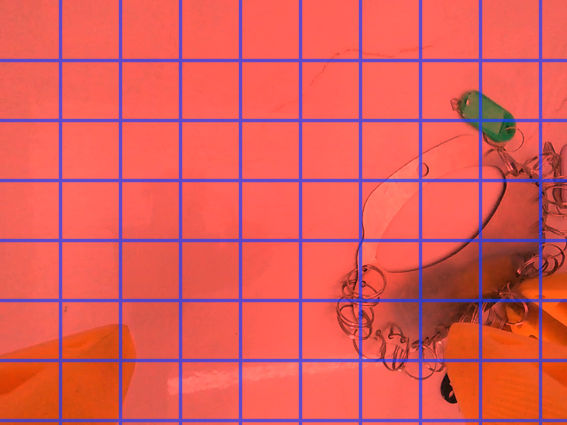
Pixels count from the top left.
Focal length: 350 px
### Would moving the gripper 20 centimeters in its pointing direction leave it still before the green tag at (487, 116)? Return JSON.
{"result": false}

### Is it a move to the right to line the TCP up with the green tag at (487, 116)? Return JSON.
{"result": true}

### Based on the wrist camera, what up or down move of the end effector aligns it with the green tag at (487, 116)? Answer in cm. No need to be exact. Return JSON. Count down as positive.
{"down_cm": -3}

